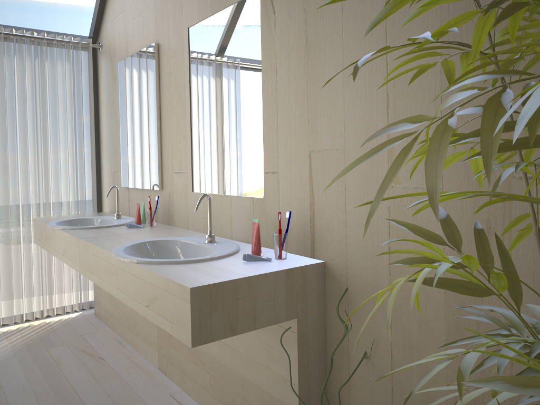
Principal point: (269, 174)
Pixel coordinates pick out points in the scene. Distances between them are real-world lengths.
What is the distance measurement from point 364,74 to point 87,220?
231cm

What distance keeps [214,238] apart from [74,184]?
1.94 metres

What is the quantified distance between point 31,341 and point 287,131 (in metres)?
2.37

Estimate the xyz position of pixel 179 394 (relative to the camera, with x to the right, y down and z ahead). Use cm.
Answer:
(-44, 108, 229)

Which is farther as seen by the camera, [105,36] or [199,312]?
[105,36]

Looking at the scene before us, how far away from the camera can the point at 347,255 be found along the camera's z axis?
5.17 feet

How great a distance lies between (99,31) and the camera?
3.64m

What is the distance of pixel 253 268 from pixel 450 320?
63 centimetres

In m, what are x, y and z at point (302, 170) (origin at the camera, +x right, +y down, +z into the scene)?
(0.12, -0.01, 1.75)

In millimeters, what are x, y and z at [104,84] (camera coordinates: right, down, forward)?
(-1270, -690, 3587)

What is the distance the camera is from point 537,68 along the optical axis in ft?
3.51

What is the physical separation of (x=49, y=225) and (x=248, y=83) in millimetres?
1571

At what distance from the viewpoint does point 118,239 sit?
2247 millimetres

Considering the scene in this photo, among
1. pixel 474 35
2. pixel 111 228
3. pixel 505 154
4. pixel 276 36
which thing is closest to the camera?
pixel 474 35

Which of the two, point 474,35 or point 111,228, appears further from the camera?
point 111,228

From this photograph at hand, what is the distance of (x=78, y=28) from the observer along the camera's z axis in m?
12.8

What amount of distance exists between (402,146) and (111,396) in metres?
1.89

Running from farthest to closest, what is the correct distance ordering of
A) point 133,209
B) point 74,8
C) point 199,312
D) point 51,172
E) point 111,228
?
point 74,8 > point 51,172 > point 133,209 > point 111,228 > point 199,312

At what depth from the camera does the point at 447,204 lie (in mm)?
1265

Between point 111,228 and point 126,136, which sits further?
point 126,136

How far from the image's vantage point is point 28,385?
95.2 inches

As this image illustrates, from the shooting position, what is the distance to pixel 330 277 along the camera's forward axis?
1.64m

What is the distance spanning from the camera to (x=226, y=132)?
2181mm
